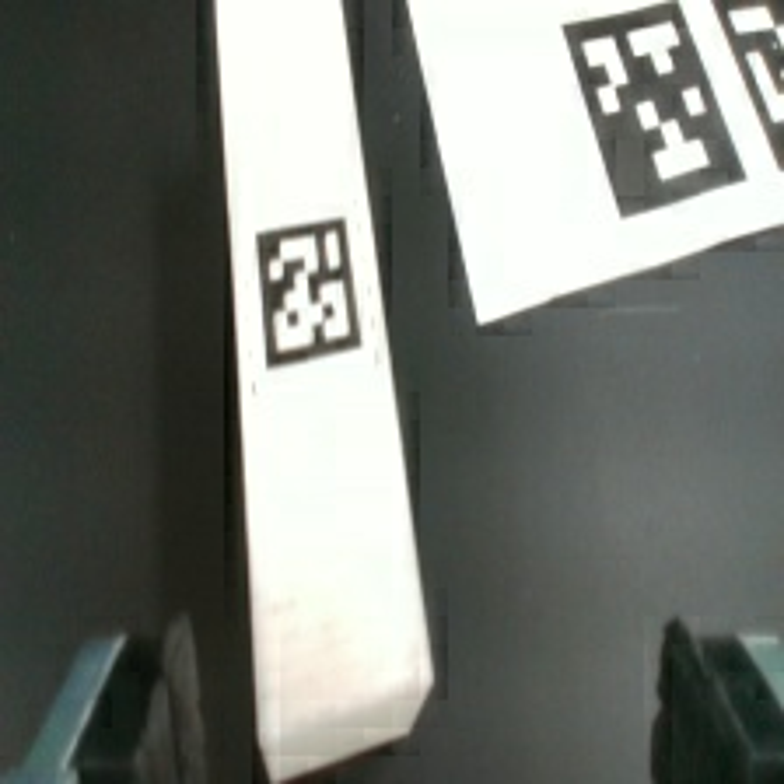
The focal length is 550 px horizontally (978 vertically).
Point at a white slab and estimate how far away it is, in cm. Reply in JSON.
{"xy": [341, 652], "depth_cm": 9.7}
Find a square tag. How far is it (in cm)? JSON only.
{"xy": [663, 138], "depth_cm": 18.6}
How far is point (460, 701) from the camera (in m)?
0.128
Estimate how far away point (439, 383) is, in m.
0.150
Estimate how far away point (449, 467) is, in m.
0.144
